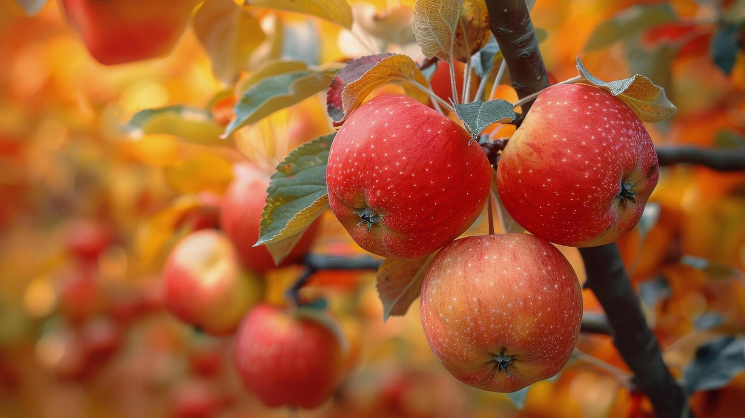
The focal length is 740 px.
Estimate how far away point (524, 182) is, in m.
0.319
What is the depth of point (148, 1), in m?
0.394
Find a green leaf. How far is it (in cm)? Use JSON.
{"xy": [296, 192], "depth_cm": 37.7}
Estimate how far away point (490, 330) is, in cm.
31.7
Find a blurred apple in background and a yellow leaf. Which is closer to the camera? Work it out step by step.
Blurred apple in background: pixel (287, 358), depth ≈ 55.7 cm
Yellow leaf: pixel (635, 95), depth ≈ 33.0 cm
Depths: 33.0 < 55.7
Closer: yellow leaf
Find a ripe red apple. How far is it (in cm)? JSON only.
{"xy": [577, 168], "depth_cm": 30.9}
